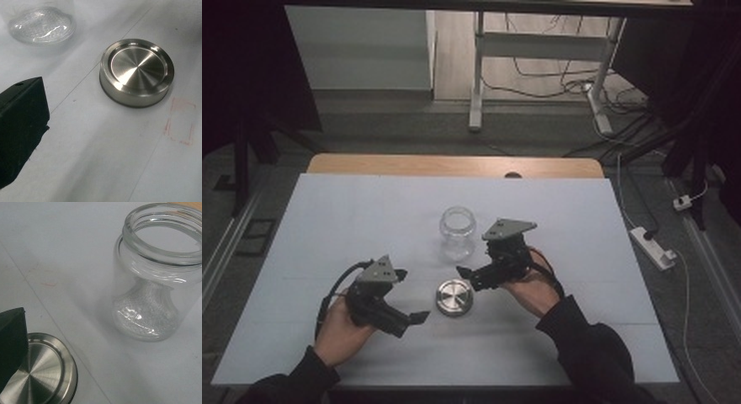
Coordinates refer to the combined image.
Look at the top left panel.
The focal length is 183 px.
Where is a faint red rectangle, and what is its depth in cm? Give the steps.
Location: (180, 122)
Opposite edges: (169, 117), (193, 123)
Size in pixels = sqrt((193 - 169)^2 + (123 - 117)^2) = 25 px
Actual size ≈ 2.3 cm
Distance from the camera = focal length * actual size / size in pixels = 183 * 2.3 / 25 = 16.8 cm
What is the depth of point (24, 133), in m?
0.067
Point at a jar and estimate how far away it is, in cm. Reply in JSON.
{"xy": [41, 26], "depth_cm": 21.0}
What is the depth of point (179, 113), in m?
0.175
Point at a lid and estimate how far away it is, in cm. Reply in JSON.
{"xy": [137, 72], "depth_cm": 17.2}
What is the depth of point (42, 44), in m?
0.197
